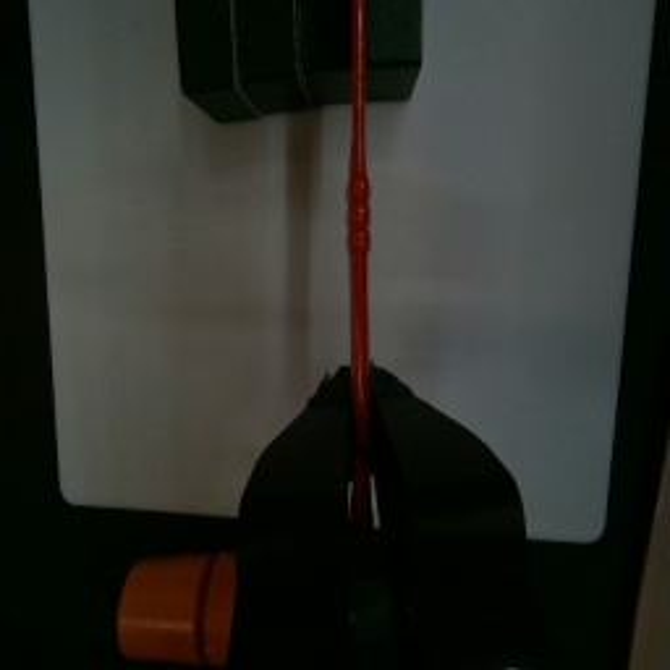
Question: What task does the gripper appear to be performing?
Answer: Holding a thin rod-like object.

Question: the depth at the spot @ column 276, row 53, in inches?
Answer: Roughly 6in.

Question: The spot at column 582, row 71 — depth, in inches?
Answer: Roughly 7in.

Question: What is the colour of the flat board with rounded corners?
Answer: The board is white or pale grey.

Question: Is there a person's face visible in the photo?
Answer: No, there is no person's face visible in the photo.

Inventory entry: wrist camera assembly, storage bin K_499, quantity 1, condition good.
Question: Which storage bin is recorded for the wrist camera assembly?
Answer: The recorded storage bin is K_499.

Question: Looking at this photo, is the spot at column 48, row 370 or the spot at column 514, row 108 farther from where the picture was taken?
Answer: The spot at column 48, row 370.

